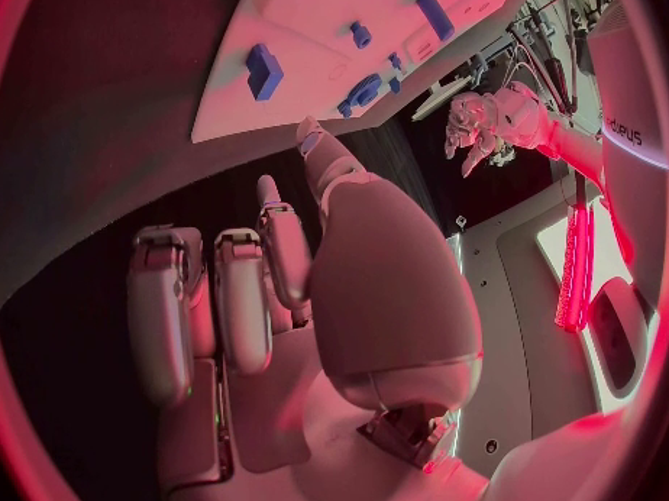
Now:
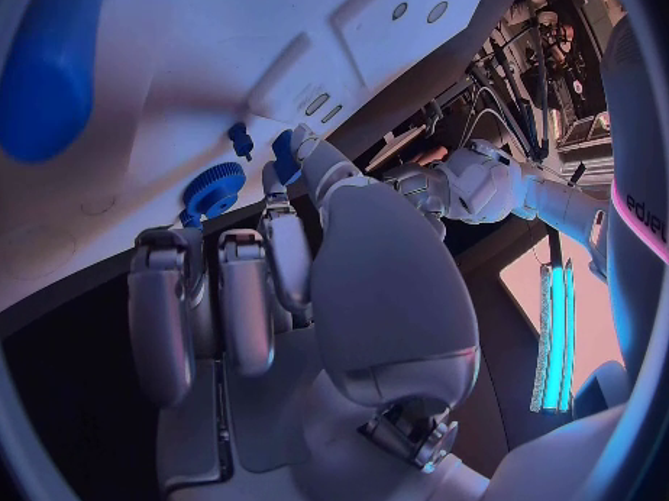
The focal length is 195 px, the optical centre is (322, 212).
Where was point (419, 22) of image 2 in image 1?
[474, 11]
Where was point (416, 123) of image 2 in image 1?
[462, 74]
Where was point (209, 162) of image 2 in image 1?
[374, 69]
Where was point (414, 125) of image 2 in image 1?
[460, 76]
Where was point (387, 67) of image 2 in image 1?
[455, 31]
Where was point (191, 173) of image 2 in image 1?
[366, 72]
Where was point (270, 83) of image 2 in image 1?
[417, 35]
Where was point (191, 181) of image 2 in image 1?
[361, 79]
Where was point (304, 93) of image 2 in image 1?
[424, 42]
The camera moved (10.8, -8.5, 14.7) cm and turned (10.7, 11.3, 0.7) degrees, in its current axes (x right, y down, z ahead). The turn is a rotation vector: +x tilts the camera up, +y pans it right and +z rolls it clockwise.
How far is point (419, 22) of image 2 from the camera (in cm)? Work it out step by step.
In image 1: (474, 11)
Lens distortion: too large to triangulate
Estimated depth ≈ 11.5 cm
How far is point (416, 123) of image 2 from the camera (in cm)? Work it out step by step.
In image 1: (462, 74)
Lens distortion: too large to triangulate
Estimated depth ≈ 141.9 cm
